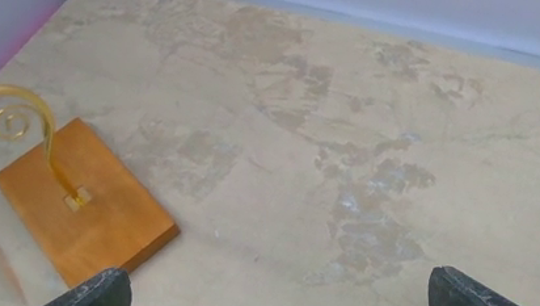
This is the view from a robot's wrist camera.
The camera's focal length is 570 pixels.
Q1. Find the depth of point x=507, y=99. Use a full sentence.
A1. Seen from the camera, point x=507, y=99 lies at a depth of 62.1 cm.

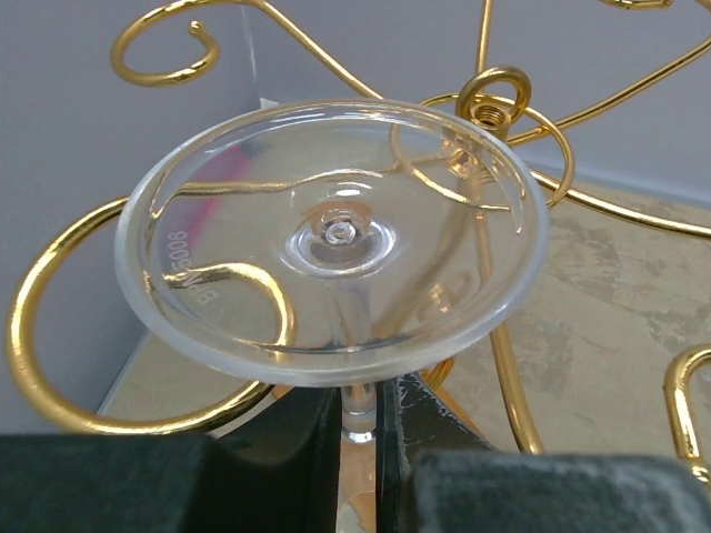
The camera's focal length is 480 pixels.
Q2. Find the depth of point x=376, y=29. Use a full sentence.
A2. Seen from the camera, point x=376, y=29 lies at a depth of 54.7 cm.

